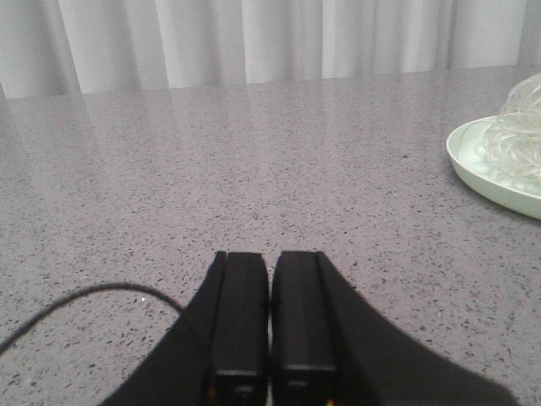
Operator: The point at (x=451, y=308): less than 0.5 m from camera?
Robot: Yes
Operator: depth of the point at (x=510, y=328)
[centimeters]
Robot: 19 cm
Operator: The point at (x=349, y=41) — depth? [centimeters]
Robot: 67 cm
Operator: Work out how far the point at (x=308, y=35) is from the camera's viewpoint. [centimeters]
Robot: 69 cm
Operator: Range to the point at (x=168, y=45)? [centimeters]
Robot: 67 cm
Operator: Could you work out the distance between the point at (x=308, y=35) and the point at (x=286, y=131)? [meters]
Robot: 0.30 m
